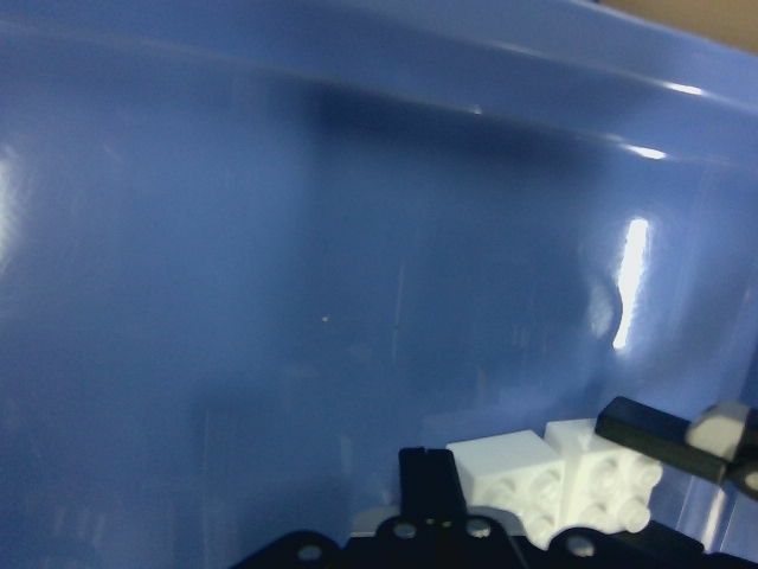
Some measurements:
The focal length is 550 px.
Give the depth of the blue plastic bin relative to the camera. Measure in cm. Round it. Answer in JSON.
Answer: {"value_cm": 14}
